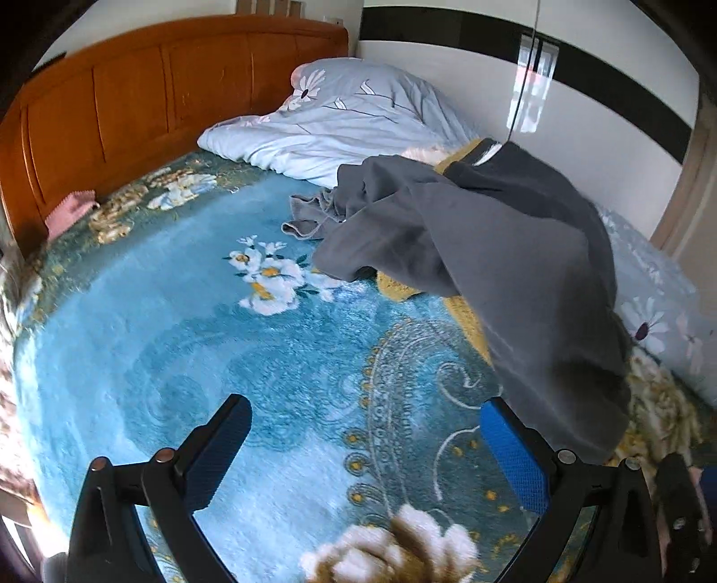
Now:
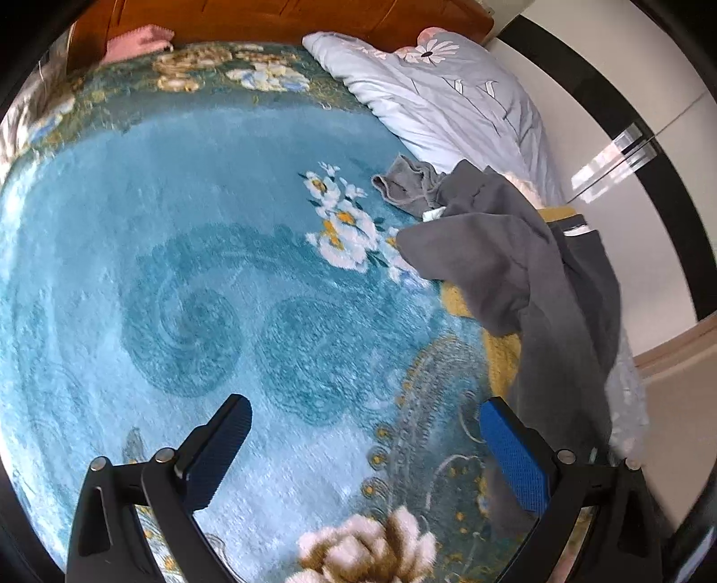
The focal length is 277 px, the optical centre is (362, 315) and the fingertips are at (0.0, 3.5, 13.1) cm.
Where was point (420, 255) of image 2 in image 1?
[333, 264]
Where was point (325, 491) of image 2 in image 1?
[310, 508]
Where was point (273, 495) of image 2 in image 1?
[263, 522]
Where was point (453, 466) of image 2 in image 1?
[456, 444]
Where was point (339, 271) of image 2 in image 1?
[274, 317]
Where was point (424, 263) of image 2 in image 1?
[338, 268]
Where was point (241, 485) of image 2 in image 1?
[235, 520]
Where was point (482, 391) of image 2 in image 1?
[465, 356]
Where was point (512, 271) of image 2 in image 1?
[425, 232]
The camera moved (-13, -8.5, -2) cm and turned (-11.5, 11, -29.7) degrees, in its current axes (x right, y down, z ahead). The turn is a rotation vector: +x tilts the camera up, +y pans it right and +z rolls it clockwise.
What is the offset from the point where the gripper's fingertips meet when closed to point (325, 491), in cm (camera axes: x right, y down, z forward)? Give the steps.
Match in image 1: (310, 508)
Lens distortion: too large to triangulate
Depth by eye ~ 19.0 cm
Right of the camera ~ -3.0 cm
Down from the camera ~ 14.2 cm
From the fingertips = (right, down, depth) - fingertips = (-3.0, 14.2, 19.0) - (0.0, 3.5, 13.1) = (-3.0, 10.7, 5.9) cm
Is that point where the fingertips would close? no
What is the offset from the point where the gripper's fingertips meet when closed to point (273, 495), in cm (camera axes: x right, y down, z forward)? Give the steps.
Match in image 1: (263, 522)
Lens distortion: too large to triangulate
Depth by eye ~ 17.2 cm
Right of the camera ~ -6.8 cm
Down from the camera ~ 13.8 cm
From the fingertips = (right, down, depth) - fingertips = (-6.8, 13.8, 17.2) - (0.0, 3.5, 13.1) = (-6.8, 10.3, 4.1) cm
Is that point where the fingertips would close? no
